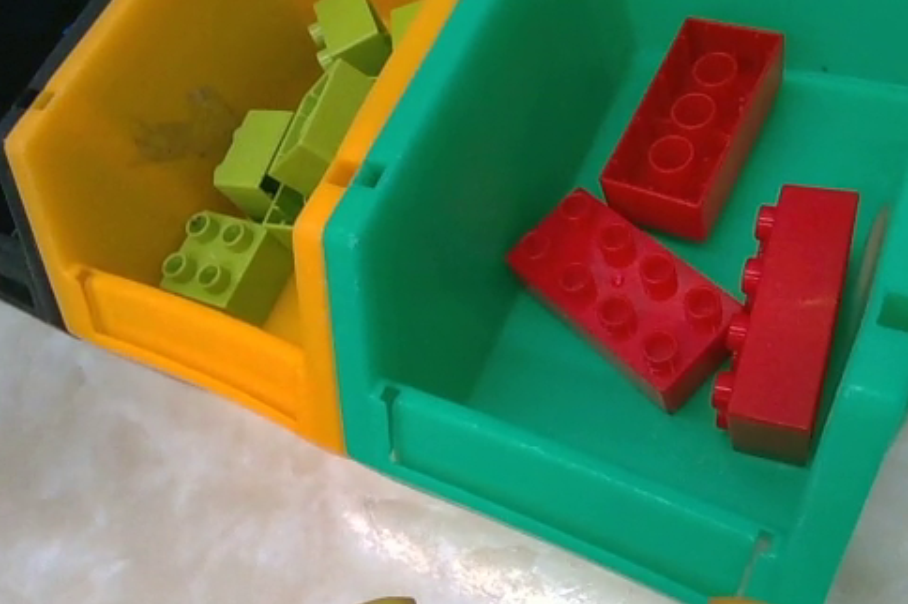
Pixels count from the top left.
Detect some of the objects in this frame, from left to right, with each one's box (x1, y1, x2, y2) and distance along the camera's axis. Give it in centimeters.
- lime green toy brick: [161, 212, 293, 325]; 24.4 cm
- lime green toy brick: [214, 111, 293, 219]; 24.3 cm
- lime green toy brick: [263, 186, 306, 249]; 24.6 cm
- lime green toy brick: [268, 60, 375, 195]; 21.2 cm
- lime green toy brick: [390, 0, 424, 47]; 25.1 cm
- red toy brick: [508, 189, 741, 411]; 20.1 cm
- red toy brick: [600, 19, 784, 240]; 21.3 cm
- red toy brick: [711, 186, 859, 463]; 16.8 cm

